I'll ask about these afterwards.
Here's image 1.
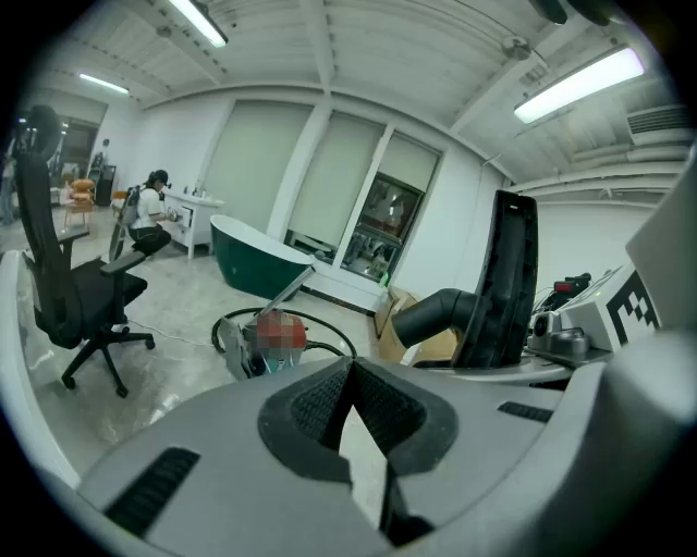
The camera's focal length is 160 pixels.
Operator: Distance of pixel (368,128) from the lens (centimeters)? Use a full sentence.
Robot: From the look of it, pixel (368,128) is 179 cm from the camera.
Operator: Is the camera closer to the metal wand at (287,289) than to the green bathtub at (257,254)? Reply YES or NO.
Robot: YES
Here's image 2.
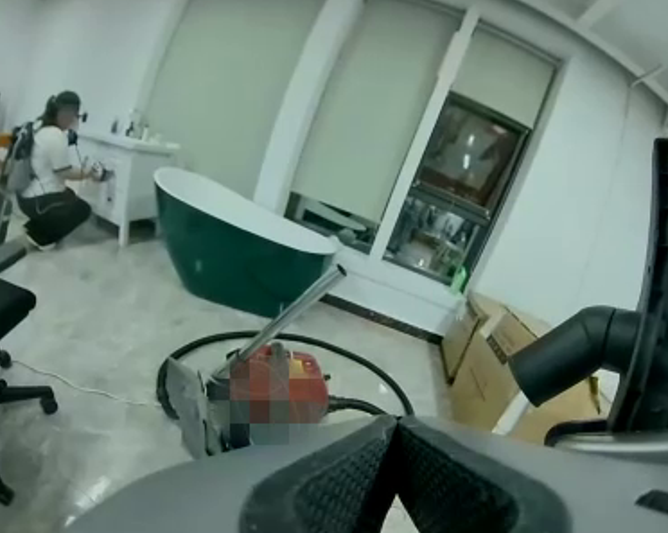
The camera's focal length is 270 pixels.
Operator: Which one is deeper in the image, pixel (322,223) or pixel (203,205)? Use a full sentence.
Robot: Of pixel (203,205) and pixel (322,223), the camera is farther from pixel (322,223).
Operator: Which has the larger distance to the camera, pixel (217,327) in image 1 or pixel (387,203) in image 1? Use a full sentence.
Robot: When pixel (217,327) in image 1 and pixel (387,203) in image 1 are compared by camera distance, the farther is pixel (387,203) in image 1.
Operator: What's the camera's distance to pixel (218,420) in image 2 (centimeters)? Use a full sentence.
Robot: The distance from the camera to pixel (218,420) in image 2 is 63 cm.
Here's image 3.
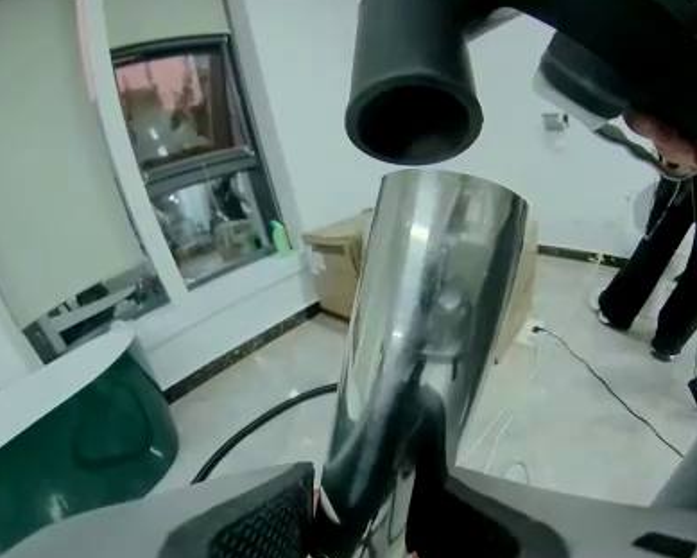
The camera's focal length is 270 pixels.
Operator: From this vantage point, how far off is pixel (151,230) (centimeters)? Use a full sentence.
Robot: Pixel (151,230) lies at roughly 116 cm from the camera.
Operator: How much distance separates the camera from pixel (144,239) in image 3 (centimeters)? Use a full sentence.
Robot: Pixel (144,239) in image 3 is at a depth of 114 cm.
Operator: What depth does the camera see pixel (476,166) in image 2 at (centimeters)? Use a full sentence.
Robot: Along the camera's viewing axis, pixel (476,166) in image 2 is 190 cm out.
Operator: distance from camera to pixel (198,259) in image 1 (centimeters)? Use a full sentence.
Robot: Seen from the camera, pixel (198,259) in image 1 lies at a depth of 172 cm.
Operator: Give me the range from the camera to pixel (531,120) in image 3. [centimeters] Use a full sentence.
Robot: From the look of it, pixel (531,120) in image 3 is 163 cm from the camera.
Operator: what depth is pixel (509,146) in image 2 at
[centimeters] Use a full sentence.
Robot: The z-distance from the camera to pixel (509,146) in image 2 is 179 cm.
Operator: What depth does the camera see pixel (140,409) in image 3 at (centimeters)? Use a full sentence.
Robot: The scene depth at pixel (140,409) in image 3 is 77 cm.
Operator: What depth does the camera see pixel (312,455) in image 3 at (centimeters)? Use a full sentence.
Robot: Pixel (312,455) in image 3 lies at roughly 81 cm from the camera.
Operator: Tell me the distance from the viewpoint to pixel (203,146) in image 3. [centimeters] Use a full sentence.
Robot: From the lens, pixel (203,146) in image 3 is about 149 cm away.
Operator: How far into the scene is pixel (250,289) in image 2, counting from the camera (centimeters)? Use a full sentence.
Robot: The camera sees pixel (250,289) in image 2 at a depth of 163 cm.
